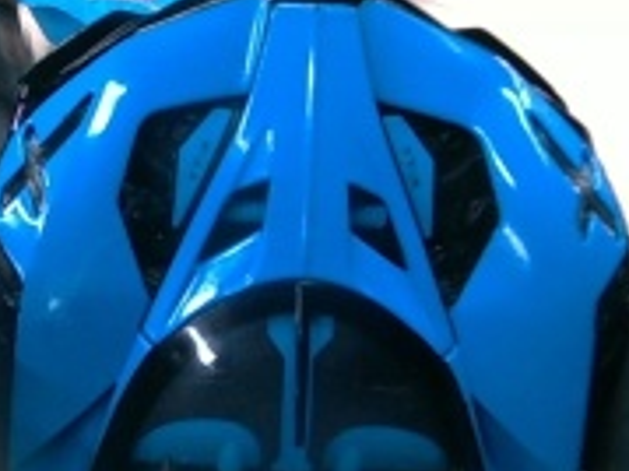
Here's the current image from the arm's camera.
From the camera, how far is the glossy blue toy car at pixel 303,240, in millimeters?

68 millimeters

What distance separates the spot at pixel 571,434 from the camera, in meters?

0.077 meters

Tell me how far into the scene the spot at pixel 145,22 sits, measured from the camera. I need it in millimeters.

71 millimeters

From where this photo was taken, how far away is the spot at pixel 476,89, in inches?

2.9 inches

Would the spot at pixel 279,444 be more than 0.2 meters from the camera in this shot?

No

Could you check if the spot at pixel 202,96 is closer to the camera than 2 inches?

No

